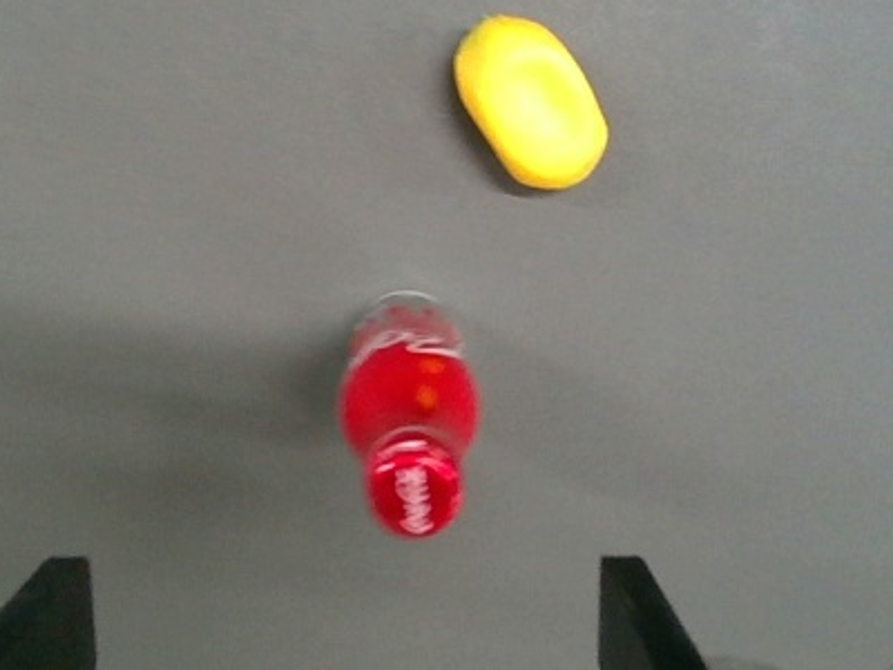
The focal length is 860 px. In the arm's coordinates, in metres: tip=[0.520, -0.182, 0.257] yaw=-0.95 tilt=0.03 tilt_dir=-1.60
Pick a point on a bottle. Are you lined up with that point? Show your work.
Bottle: at (407, 389)
Where the gripper would land: (354, 368)
Offset right in the picture ≈ 0.017 m
Offset up in the picture ≈ -0.001 m
Picture right, in the arm's axes = (cos(yaw), sin(yaw)) = (cos(-0.95), sin(-0.95)) = (0.582, -0.813)
Picture up, in the arm's axes = (-sin(yaw), cos(yaw)) = (0.813, 0.582)
Move = offset right × picture right + offset up × picture up = 0.017 × (0.582, -0.813) + (-0.001) × (0.813, 0.582) = (0.009, -0.014) m
New position = tip + move = (0.520, -0.182) + (0.009, -0.014) = (0.529, -0.196) m
Distance to move = √(0.009² + (-0.014)²) = 0.017 m
Lined up (within 0.02 m)? 0.017 < 0.02, so yes
